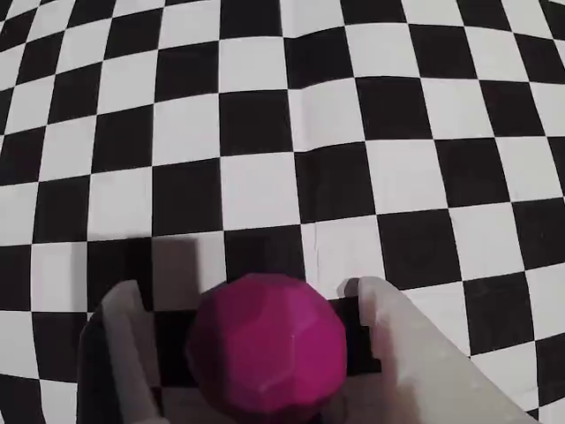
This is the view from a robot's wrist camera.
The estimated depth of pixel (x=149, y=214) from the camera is 12 cm.
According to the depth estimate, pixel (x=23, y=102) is 14 cm from the camera.
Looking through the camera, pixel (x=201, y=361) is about 9 cm away.
